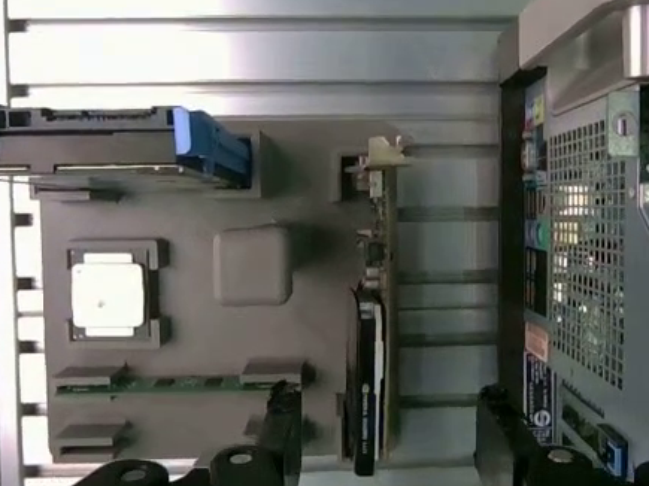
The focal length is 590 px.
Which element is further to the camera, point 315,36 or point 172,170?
point 315,36

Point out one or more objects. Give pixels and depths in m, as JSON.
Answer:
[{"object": "gpu", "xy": [369, 313], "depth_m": 0.292}]

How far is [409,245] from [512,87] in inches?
4.50

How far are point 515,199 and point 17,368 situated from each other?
0.328 m

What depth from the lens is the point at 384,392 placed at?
29.4 cm

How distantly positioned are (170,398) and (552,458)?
0.984ft

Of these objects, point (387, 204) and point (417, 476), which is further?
point (417, 476)

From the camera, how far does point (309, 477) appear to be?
1.248 ft

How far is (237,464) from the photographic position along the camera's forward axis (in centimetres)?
11.0

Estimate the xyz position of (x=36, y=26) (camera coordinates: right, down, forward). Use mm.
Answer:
(-179, -136, 374)

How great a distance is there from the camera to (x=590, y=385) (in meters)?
0.257

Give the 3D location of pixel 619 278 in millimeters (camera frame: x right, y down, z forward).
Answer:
(118, 14, 228)

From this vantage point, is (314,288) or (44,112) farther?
(314,288)

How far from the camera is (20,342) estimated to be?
1.264 feet

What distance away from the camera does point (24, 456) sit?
1.271 ft

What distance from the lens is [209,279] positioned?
1.206 ft

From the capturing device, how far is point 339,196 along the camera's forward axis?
32.4 cm

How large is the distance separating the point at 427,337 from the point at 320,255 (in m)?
0.086
